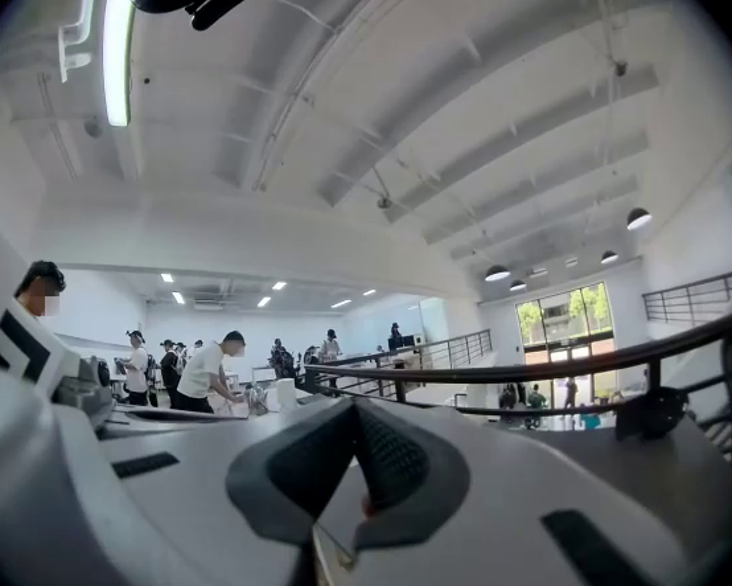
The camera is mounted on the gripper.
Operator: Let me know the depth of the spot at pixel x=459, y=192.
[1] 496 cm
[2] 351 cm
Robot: [2]
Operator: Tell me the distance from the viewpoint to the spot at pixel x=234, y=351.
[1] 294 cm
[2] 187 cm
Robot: [2]
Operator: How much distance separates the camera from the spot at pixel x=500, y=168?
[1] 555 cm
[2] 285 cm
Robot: [2]
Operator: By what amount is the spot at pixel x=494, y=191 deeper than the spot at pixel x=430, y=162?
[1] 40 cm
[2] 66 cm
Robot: [2]
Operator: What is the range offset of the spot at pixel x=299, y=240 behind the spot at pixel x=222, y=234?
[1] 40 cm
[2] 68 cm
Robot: [2]
